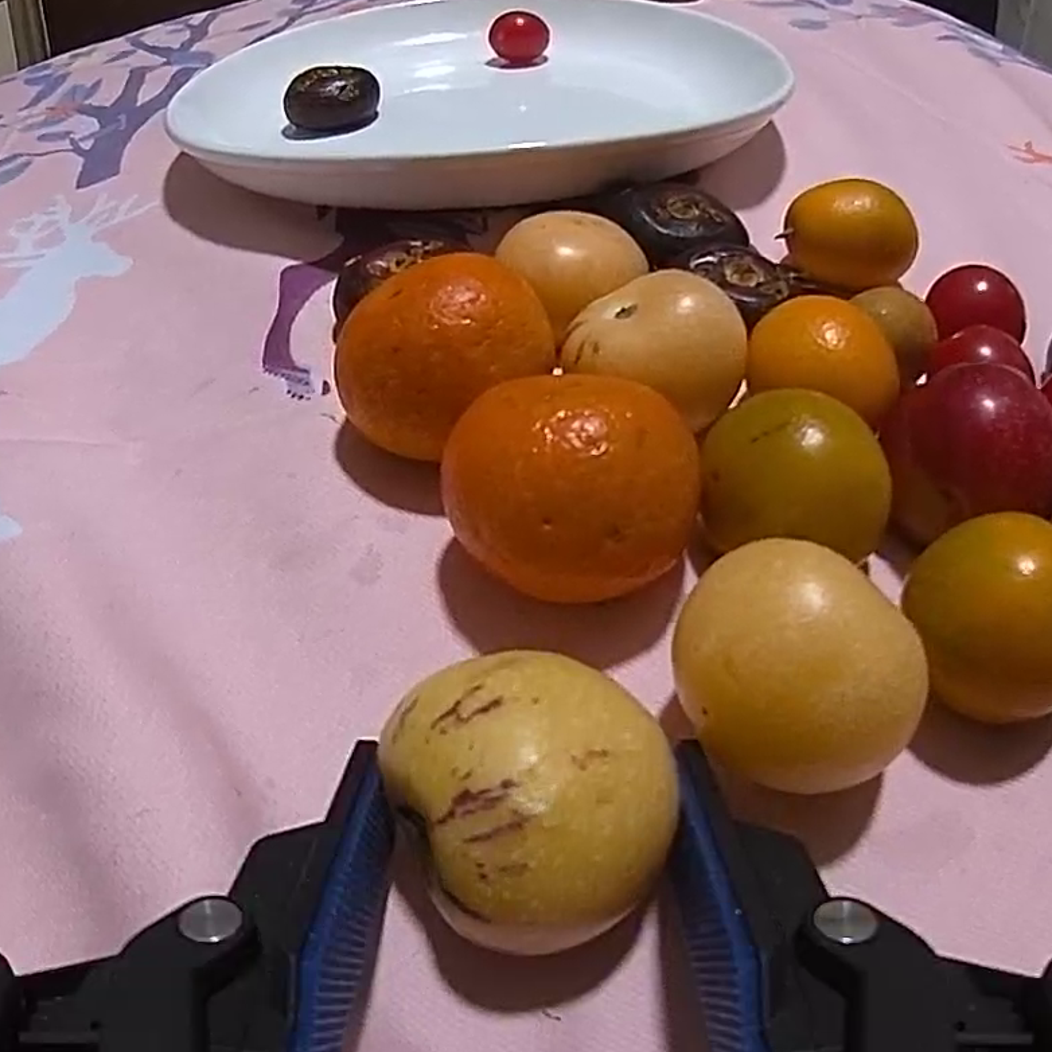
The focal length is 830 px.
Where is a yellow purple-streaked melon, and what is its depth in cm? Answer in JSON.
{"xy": [529, 799], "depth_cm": 9.2}
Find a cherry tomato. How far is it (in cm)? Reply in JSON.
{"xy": [518, 38], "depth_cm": 34.6}
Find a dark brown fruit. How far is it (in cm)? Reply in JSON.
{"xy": [332, 96], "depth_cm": 29.3}
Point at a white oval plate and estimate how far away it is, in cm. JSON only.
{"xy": [671, 132], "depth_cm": 22.1}
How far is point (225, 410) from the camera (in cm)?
19.7
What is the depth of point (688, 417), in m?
0.17
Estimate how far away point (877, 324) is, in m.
0.18
